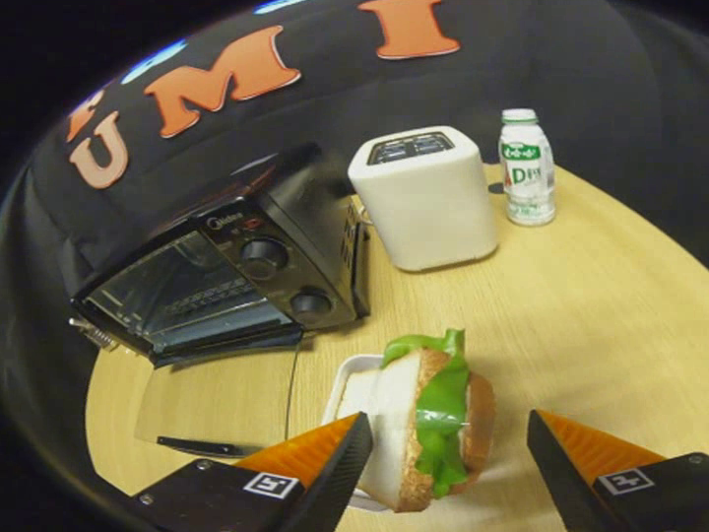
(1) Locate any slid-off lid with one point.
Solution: no slid-off lid in this image
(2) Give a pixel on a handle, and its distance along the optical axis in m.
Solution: x=200, y=445, 0.273 m
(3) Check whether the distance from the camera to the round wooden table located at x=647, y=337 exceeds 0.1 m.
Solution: yes
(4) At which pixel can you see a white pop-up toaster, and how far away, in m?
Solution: x=426, y=198, 0.285 m
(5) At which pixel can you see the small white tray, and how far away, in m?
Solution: x=368, y=360, 0.256 m
